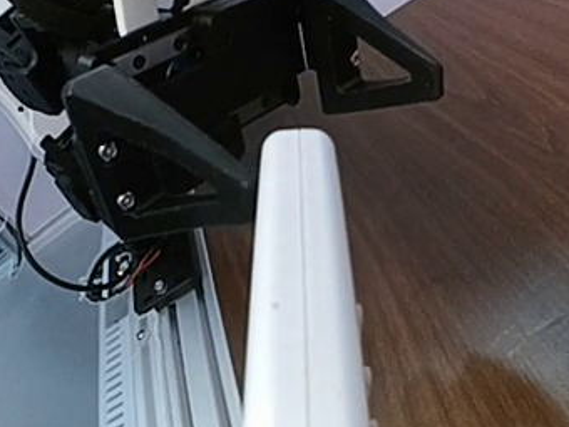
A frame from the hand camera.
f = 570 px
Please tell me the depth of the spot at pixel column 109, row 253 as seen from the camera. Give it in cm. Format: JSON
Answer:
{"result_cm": 59.6}
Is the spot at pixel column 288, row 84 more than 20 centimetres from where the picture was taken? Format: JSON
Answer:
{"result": true}
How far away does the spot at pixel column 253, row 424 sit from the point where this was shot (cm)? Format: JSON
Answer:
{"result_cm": 6.9}
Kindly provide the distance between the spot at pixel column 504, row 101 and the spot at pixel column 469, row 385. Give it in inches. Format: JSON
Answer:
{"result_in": 9.6}
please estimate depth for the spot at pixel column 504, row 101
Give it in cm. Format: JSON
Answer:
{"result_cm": 43.0}
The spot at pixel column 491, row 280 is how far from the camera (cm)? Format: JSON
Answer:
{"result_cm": 32.7}
